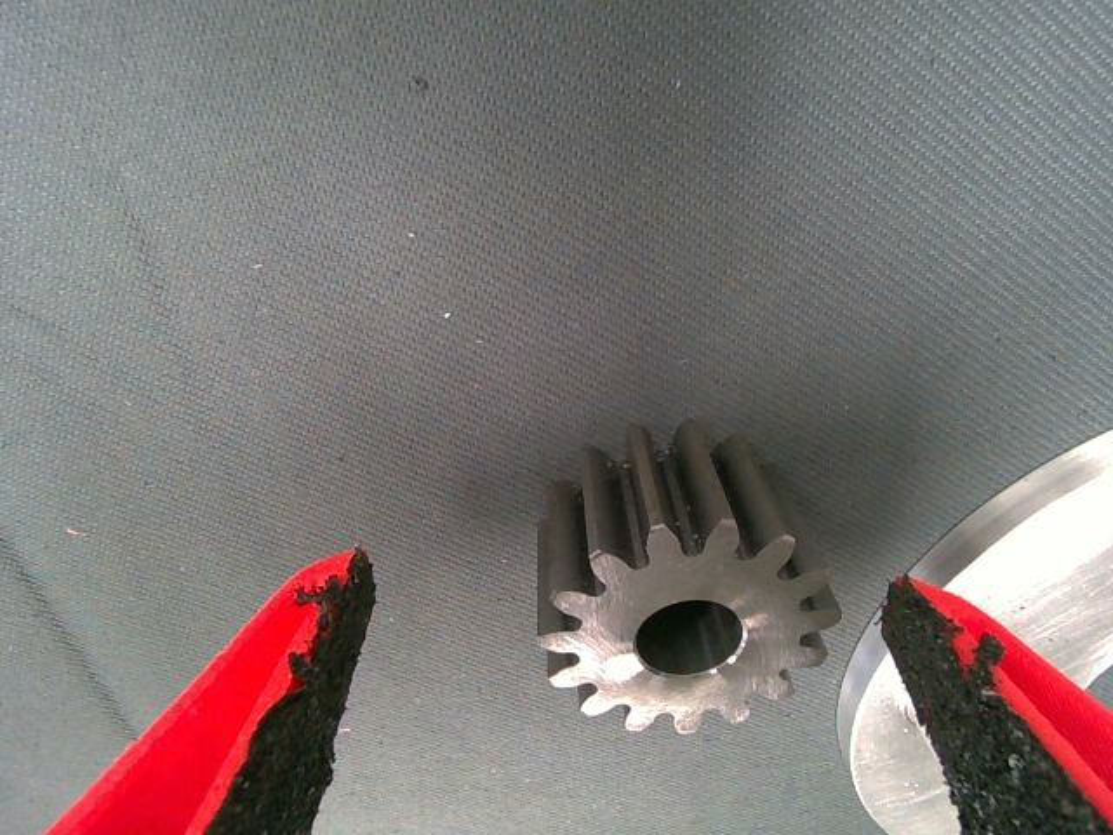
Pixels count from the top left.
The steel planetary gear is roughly 3.6 centimetres across.
